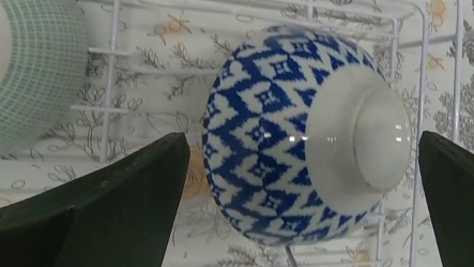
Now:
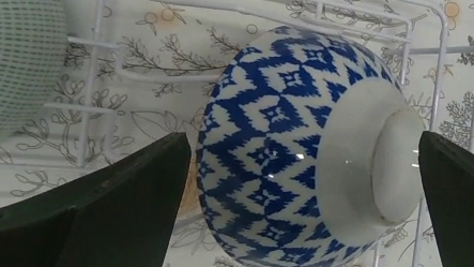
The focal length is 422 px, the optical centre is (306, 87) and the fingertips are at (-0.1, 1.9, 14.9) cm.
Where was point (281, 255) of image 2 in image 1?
[281, 224]
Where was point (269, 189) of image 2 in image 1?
[265, 162]
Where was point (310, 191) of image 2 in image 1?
[301, 162]
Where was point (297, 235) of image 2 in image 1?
[293, 203]
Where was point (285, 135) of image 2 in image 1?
[276, 114]
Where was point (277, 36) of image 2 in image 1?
[269, 34]
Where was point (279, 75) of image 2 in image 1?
[270, 65]
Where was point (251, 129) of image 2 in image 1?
[248, 111]
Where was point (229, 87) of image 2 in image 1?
[228, 78]
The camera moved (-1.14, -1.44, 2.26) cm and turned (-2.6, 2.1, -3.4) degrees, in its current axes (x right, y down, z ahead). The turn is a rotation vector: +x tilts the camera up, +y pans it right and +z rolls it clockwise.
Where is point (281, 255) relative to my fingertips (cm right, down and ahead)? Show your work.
Same point in image 1: (281, 224)
Lens distortion: small
Corrected for the turn = (281, 224) rotated by (2.6, -2.1, 3.4) degrees = (258, 201)
Disparity in y = 201 − 255 = -54 px
Pixels from centre = 201 − 87 = 114 px
Depth = (focal length × move down − pixels from centre × move ahead) / disparity = (422 × (-1.44) − 114 × 2.26) / (-54) = (-607.68 − 257.64) / (-54) = -865.32 / (-54) = 16.0 cm
Right of the camera = (x − centre x) × depth / focal length = (281 − 306) × 16.0 / 422 = -0.9 cm
Down from the camera = (y − centre y) × depth / focal length = (255 − 87) × 16.0 / 422 = 6.4 cm
From the fingertips = (right, down, depth) − fingertips = (-0.9, 6.4, 16.0) − (-0.1, 1.9, 14.9) = (-0.8, 4.5, 1.1) cm
If I closed now, would that point be between the fingertips? no
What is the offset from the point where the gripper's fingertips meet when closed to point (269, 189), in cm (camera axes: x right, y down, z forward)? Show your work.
Same point in image 1: (265, 162)
Lens distortion: small
Corrected for the turn = (265, 162) rotated by (2.6, -2.1, 3.4) degrees = (246, 140)
Disparity in y = 140 − 189 = -49 px
Pixels from centre = 140 − 87 = 53 px
Depth = (focal length × move down − pixels from centre × move ahead) / disparity = (422 × (-1.44) − 53 × 2.26) / (-49) = (-607.68 − 119.78) / (-49) = -727.46 / (-49) = 14.8 cm
Right of the camera = (x − centre x) × depth / focal length = (269 − 306) × 14.8 / 422 = -1.3 cm
Down from the camera = (y − centre y) × depth / focal length = (189 − 87) × 14.8 / 422 = 3.6 cm
From the fingertips = (right, down, depth) − fingertips = (-1.3, 3.6, 14.8) − (-0.1, 1.9, 14.9) = (-1.2, 1.7, -0.1) cm
If I closed now, would that point be between the fingertips? maybe
